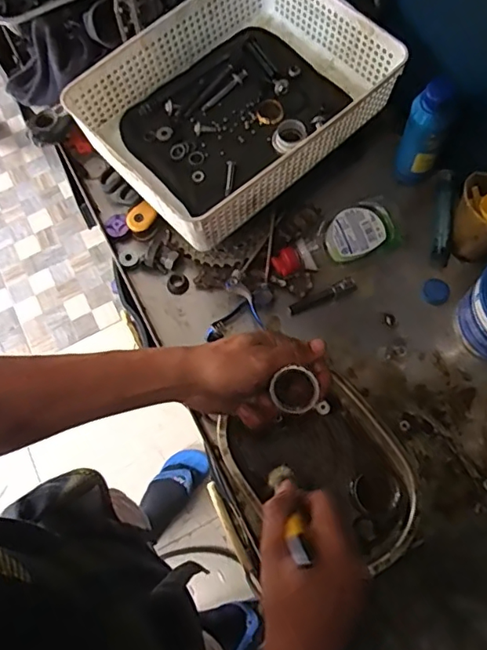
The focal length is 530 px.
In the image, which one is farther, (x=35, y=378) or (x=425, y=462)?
(x=425, y=462)

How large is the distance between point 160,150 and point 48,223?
111.2 cm

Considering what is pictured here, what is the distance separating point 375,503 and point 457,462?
102 mm

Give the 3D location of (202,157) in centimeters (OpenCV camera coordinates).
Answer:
(-5.0, -20.4, 63.2)

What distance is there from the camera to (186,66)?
67.5 centimetres

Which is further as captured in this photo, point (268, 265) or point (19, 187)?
point (19, 187)

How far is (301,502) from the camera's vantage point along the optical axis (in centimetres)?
47.0

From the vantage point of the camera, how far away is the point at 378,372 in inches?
23.61

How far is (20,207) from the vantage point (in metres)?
1.637

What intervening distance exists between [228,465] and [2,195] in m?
1.464

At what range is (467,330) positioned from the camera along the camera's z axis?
576 millimetres

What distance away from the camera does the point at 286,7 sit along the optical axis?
0.665 meters

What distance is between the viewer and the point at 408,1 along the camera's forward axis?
1.810 feet

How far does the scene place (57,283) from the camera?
1.568 m

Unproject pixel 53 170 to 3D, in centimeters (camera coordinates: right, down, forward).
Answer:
(-62.1, -50.7, 169.9)

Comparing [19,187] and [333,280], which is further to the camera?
[19,187]

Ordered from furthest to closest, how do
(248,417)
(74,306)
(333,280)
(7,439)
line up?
(74,306)
(333,280)
(248,417)
(7,439)

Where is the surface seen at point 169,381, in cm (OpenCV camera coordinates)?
(-6.3, 4.8, 45.3)

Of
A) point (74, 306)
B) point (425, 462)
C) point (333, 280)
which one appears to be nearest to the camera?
point (425, 462)

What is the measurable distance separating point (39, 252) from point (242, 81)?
3.740ft

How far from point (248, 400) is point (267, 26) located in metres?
0.523

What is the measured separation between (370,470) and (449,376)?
0.141 metres

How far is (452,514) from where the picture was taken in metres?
0.552
